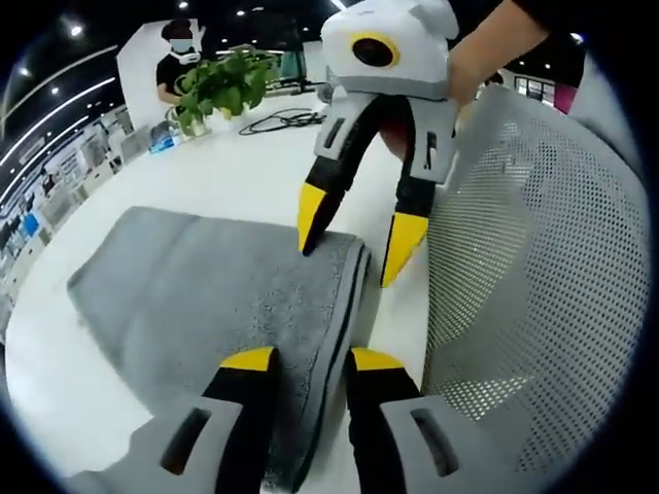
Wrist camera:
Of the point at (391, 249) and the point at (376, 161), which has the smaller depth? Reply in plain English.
Looks like the point at (391, 249).
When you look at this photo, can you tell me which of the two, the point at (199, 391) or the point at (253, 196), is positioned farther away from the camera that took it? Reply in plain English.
Farther: the point at (253, 196)
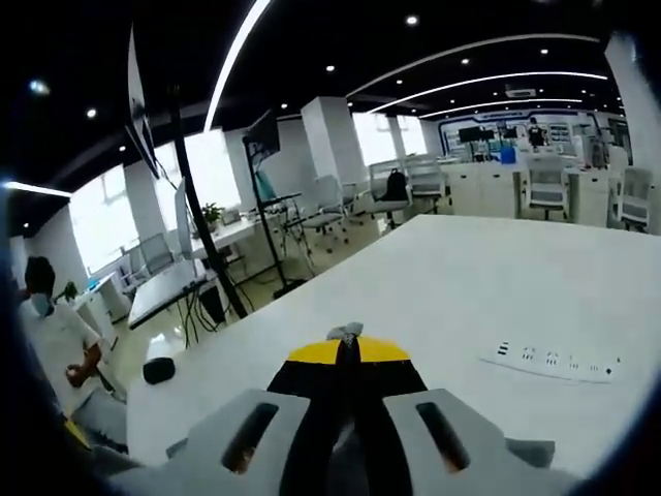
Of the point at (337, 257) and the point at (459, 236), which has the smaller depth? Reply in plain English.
Looks like the point at (459, 236).
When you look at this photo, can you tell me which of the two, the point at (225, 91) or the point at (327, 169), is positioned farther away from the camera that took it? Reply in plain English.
Farther: the point at (327, 169)
